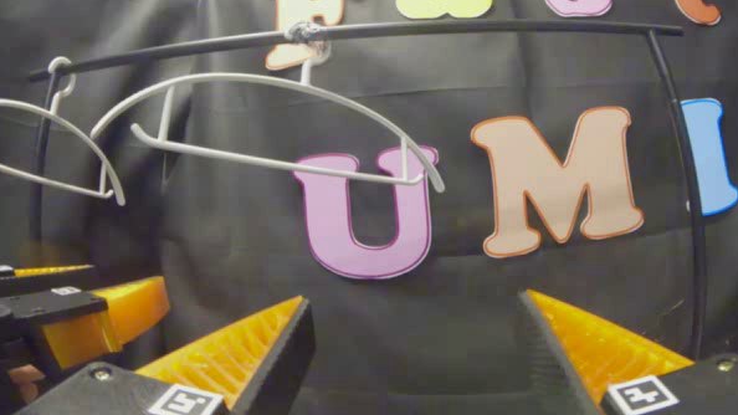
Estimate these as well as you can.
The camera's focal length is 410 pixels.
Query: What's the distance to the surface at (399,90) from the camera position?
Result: About 79.2 centimeters
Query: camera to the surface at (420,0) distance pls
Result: About 83.5 centimeters
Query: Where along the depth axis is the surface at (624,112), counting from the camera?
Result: About 68.8 centimeters
